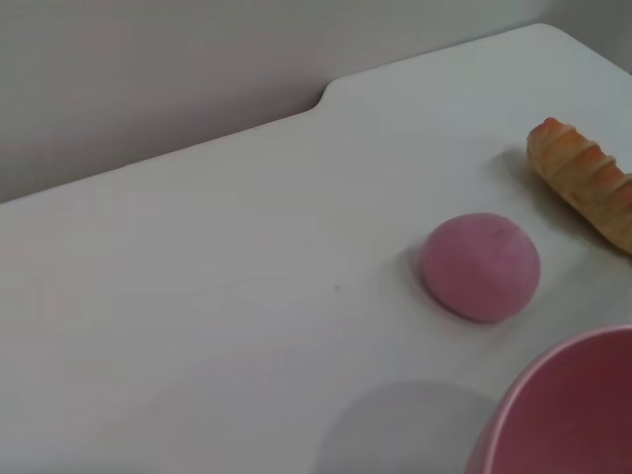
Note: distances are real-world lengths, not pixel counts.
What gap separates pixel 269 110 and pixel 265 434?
0.271 meters

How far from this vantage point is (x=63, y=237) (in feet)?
1.020

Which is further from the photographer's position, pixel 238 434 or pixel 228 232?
pixel 228 232

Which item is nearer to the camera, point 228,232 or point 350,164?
point 228,232

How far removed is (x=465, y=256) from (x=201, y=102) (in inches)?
7.93

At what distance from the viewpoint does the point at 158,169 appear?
36.6cm

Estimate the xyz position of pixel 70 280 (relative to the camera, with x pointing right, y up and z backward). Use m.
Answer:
(-0.116, -0.020, -0.294)

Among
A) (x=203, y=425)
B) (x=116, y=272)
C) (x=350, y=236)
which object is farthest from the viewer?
(x=350, y=236)

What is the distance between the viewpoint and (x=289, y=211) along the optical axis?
370mm

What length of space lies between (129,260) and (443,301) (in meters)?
0.174

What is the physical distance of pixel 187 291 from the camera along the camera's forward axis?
1.007 feet

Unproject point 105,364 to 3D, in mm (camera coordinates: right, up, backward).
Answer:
(-90, -56, -268)

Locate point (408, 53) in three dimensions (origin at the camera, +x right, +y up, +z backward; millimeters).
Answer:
(90, 170, -553)

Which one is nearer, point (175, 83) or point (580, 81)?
point (175, 83)

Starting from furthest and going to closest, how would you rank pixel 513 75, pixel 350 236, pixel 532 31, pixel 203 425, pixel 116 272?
pixel 532 31 → pixel 513 75 → pixel 350 236 → pixel 116 272 → pixel 203 425

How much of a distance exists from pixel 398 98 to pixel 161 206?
0.245 m

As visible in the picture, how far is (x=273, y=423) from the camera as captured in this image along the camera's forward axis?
269mm

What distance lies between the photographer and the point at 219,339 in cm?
29.3

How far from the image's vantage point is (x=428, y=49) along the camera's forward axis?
1.884ft

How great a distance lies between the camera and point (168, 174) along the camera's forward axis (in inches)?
14.38

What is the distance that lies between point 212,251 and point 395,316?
0.107 m

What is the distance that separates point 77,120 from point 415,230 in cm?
21.4

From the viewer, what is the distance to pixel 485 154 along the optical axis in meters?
0.477
